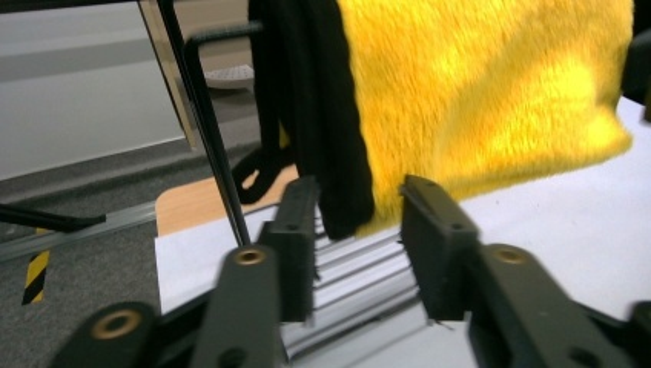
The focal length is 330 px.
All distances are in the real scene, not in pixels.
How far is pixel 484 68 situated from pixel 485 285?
9.5cm

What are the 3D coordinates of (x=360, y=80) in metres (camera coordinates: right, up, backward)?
(0.010, 0.030, -0.095)

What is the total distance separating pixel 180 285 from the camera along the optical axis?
324 mm

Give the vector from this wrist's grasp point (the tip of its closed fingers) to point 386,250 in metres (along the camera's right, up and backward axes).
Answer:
(0.055, -0.064, -0.246)

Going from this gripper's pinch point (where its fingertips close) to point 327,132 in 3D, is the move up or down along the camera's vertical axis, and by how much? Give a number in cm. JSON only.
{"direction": "up", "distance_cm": 2.3}

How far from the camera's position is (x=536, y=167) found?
0.137 meters

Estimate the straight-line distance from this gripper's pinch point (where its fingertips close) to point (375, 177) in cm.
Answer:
1.6

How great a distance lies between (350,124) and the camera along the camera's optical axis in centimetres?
9.6

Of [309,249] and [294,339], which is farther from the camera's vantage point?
[294,339]

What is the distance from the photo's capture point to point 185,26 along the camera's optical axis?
117.1 centimetres

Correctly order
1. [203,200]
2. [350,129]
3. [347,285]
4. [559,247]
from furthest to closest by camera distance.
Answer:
[203,200] → [559,247] → [347,285] → [350,129]

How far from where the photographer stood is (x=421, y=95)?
0.101 metres

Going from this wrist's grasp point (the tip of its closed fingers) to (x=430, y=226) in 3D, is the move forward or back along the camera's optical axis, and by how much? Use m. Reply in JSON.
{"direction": "back", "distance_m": 0.036}

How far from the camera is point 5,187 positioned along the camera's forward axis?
1.198 meters

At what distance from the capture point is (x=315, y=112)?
0.097 meters

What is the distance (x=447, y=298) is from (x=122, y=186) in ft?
4.816

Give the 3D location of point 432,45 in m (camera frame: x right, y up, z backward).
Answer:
(0.038, 0.050, -0.120)

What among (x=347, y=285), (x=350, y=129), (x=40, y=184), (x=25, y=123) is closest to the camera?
(x=350, y=129)

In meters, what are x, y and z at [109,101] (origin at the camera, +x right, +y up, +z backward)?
(-0.769, 0.293, -1.176)

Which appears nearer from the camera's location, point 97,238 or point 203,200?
point 203,200

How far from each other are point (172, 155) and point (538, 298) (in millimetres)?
1540

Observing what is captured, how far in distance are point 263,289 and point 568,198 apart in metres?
0.483

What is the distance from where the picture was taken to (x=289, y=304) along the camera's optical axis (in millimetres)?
77

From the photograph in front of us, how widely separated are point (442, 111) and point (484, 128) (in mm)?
37

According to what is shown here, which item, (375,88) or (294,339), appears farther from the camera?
(294,339)

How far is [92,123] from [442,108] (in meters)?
1.413

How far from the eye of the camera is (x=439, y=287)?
74mm
